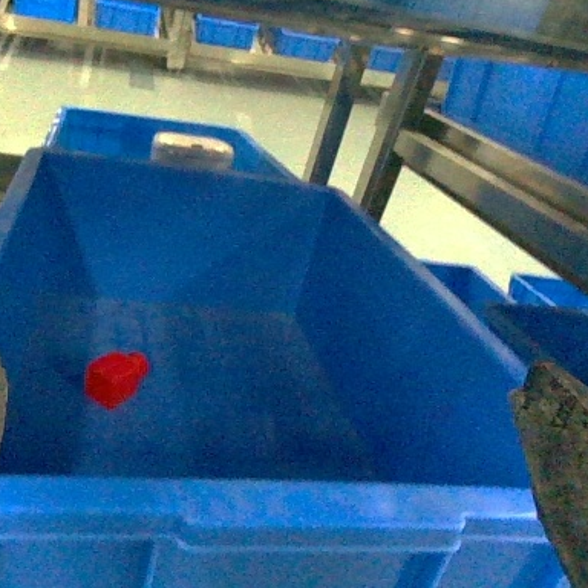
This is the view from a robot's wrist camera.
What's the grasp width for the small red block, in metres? roughly 0.057 m
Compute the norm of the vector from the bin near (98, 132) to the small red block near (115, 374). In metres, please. roughly 0.606 m
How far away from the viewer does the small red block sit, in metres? roughly 0.535 m
